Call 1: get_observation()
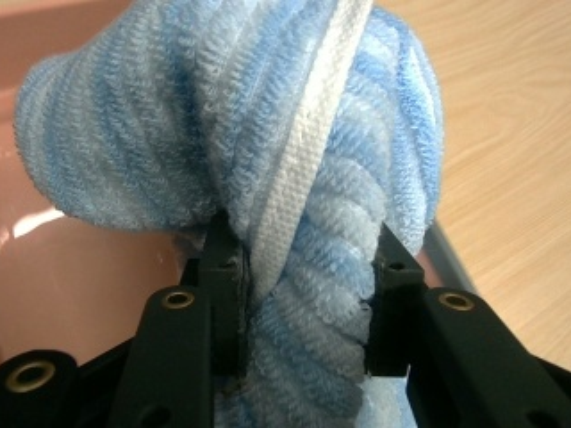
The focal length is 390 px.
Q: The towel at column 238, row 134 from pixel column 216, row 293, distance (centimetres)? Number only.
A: 3.2
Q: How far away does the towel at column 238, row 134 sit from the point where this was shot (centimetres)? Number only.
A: 8.0
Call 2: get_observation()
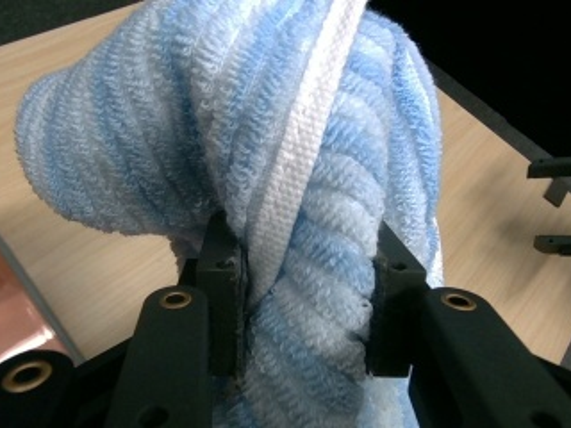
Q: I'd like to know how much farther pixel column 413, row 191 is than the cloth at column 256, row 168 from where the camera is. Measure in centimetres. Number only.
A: 2.1
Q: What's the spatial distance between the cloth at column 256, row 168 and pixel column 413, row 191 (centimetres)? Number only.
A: 4.3
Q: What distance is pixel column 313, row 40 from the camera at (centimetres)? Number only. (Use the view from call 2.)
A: 7.9
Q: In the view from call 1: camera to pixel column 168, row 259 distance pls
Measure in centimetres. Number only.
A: 21.0
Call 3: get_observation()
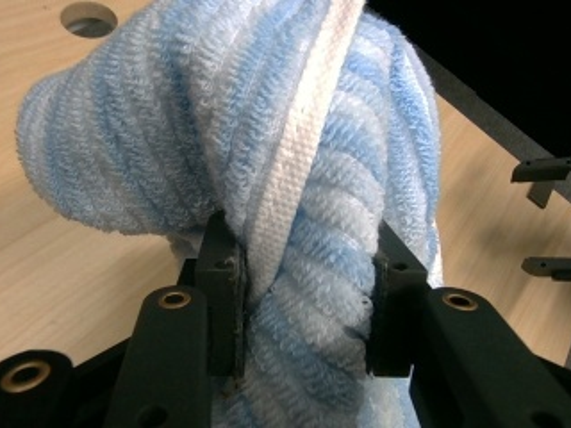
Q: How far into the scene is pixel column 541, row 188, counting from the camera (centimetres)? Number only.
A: 43.0
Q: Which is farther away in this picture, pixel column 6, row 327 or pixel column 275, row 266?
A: pixel column 6, row 327
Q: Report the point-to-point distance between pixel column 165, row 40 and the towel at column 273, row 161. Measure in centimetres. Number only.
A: 3.9
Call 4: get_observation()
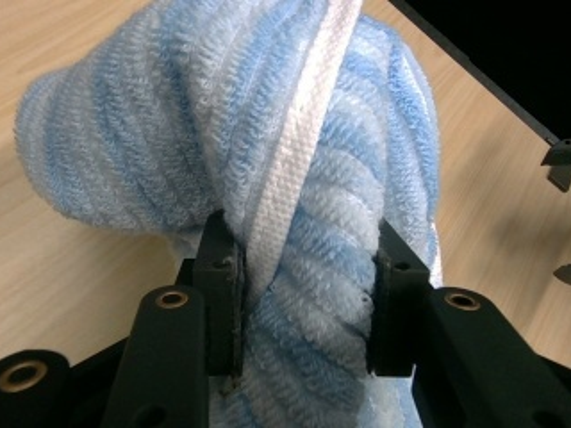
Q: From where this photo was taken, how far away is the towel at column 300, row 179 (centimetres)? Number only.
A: 7.6
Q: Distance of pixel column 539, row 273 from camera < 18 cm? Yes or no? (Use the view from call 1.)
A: No.
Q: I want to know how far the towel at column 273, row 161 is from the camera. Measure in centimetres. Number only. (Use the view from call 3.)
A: 7.7
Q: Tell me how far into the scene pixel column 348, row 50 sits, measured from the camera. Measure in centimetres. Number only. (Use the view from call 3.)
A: 8.3
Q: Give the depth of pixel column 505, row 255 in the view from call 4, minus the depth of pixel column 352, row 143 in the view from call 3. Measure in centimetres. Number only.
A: 23.1
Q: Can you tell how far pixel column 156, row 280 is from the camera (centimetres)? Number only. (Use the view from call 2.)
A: 30.8
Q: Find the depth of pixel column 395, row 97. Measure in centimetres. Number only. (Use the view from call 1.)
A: 9.1
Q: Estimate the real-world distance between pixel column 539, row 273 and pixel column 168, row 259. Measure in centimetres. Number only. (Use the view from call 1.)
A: 25.9
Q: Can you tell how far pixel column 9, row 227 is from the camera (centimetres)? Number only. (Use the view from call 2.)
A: 29.8
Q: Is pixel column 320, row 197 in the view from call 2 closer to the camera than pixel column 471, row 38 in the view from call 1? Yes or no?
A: Yes.
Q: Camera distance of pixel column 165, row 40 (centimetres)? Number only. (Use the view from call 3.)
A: 8.5
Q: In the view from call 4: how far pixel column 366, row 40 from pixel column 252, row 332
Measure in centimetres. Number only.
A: 6.7
